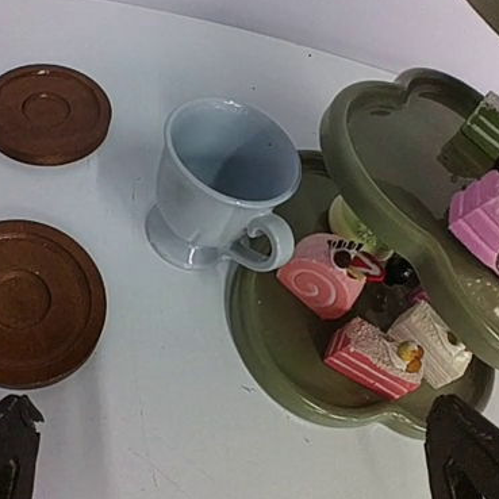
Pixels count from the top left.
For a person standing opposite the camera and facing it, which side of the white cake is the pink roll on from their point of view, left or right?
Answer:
right
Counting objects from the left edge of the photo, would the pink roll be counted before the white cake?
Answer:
yes
